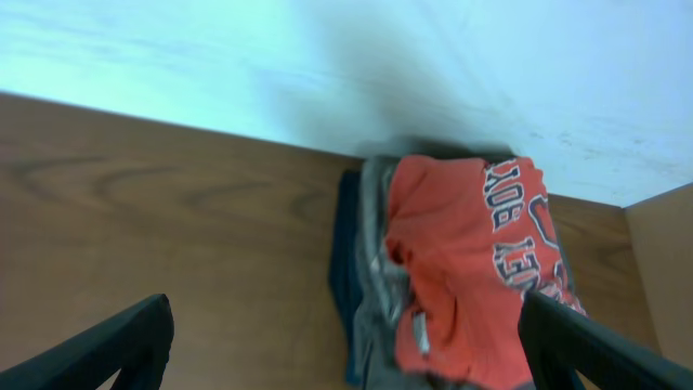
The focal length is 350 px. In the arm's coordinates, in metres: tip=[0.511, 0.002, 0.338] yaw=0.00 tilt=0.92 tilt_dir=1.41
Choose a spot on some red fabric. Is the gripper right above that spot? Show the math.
Red fabric: at (448, 194)
Where the gripper would land: (281, 359)
Offset right in the picture ≈ 0.148 m
Offset up in the picture ≈ 0.150 m
Picture right, in the arm's axes = (cos(yaw), sin(yaw)) = (cos(0.00), sin(0.00)) = (1.000, 0.000)
Picture up, in the arm's axes = (-sin(yaw), cos(yaw)) = (0.000, 1.000)
Move = offset right × picture right + offset up × picture up = 0.148 × (1.000, 0.000) + 0.150 × (0.000, 1.000) = (0.148, 0.150) m
Target = tip + move = (0.511, 0.002) + (0.148, 0.150) = (0.659, 0.152) m
Distance to move = √(0.148² + 0.150²) = 0.211 m
Lined up (within 0.02 m)? 0.211 ≥ 0.02, so no
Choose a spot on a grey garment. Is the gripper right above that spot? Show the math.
Grey garment: at (388, 276)
Where the gripper would land: (281, 359)
Offset right in the picture ≈ 0.103 m
Offset up in the picture ≈ 0.081 m
Picture right, in the arm's axes = (cos(yaw), sin(yaw)) = (cos(0.00), sin(0.00)) = (1.000, 0.000)
Picture up, in the arm's axes = (-sin(yaw), cos(yaw)) = (0.000, 1.000)
Move = offset right × picture right + offset up × picture up = 0.103 × (1.000, 0.000) + 0.081 × (0.000, 1.000) = (0.103, 0.081) m
Target = tip + move = (0.511, 0.002) + (0.103, 0.081) = (0.614, 0.083) m
Distance to move = √(0.103² + 0.081²) = 0.131 m
Lined up (within 0.02 m)? 0.131 ≥ 0.02, so no
